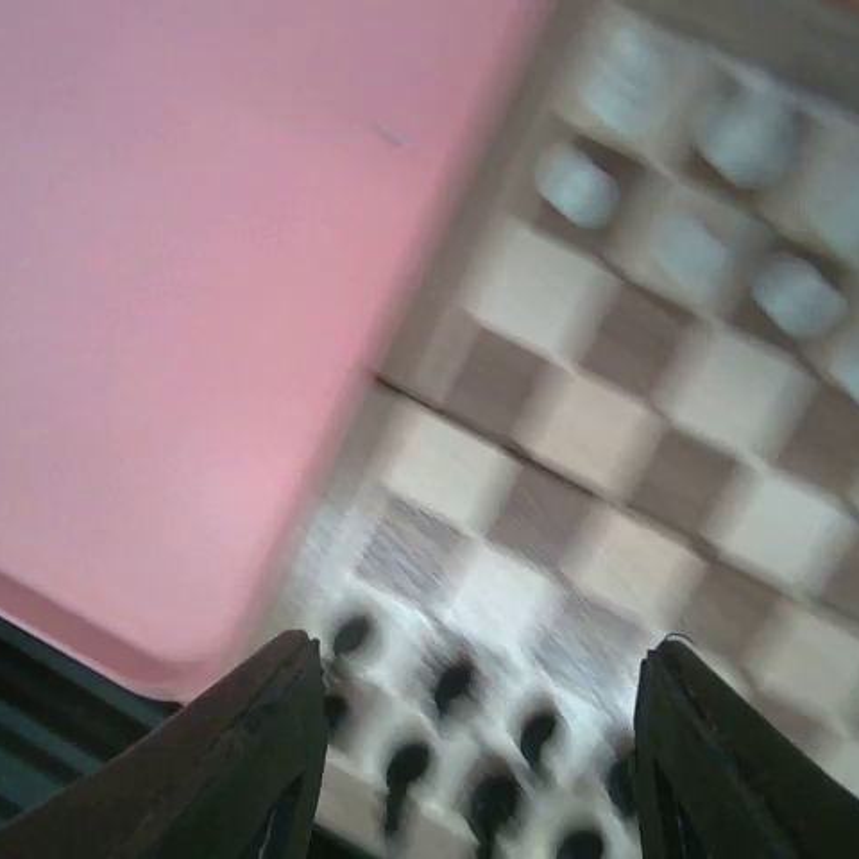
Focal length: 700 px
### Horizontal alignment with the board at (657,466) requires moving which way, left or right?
Right.

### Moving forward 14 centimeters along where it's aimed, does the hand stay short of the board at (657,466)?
No.

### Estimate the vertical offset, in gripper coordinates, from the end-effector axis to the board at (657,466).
Down: 2.5 centimeters.

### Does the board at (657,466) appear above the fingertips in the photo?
Yes.

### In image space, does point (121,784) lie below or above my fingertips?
Below.

